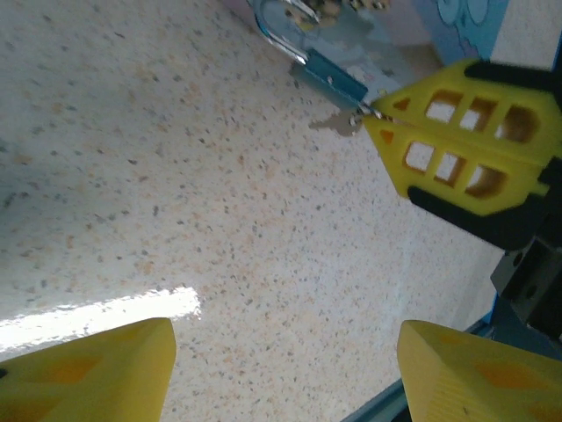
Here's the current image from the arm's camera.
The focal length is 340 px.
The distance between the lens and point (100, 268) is 13.0 centimetres.
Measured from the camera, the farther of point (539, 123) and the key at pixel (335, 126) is the key at pixel (335, 126).
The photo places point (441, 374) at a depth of 6.9 centimetres.
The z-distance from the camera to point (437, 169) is 12.7 centimetres.
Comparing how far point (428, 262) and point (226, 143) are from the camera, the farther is point (428, 262).
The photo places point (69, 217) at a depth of 11.9 centimetres.
